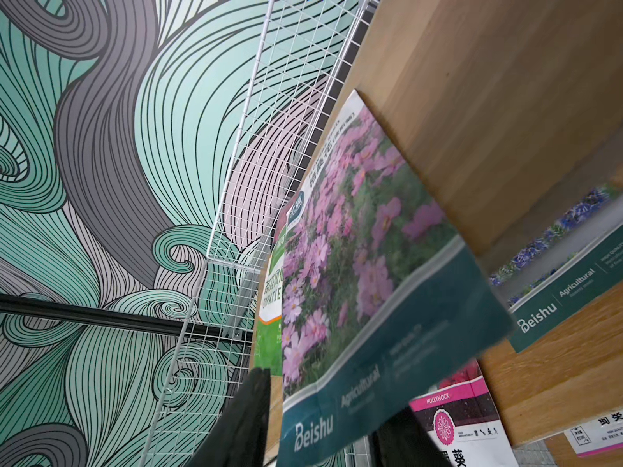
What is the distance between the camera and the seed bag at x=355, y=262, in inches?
4.2
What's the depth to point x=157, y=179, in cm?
44.4
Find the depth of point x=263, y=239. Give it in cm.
52.5
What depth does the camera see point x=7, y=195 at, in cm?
44.3
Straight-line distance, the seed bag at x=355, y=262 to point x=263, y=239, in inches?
17.1
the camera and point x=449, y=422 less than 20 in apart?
yes
